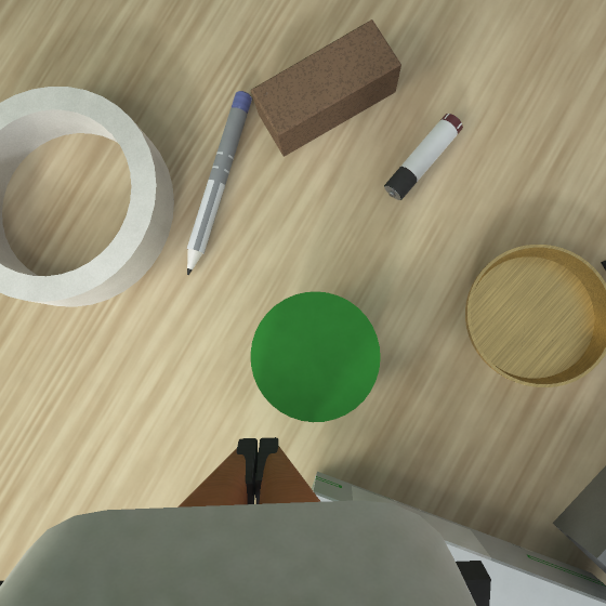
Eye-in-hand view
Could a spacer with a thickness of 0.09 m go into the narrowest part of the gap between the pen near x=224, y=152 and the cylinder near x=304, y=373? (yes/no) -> No
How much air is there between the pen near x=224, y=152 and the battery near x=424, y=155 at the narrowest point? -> ~0.07 m
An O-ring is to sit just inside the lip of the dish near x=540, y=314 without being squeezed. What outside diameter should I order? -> ~0.06 m
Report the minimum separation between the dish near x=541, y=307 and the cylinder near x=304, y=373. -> ~0.04 m
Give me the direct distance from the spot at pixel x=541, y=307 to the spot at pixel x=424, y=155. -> ~0.09 m
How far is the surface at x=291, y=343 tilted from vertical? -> ~90 deg
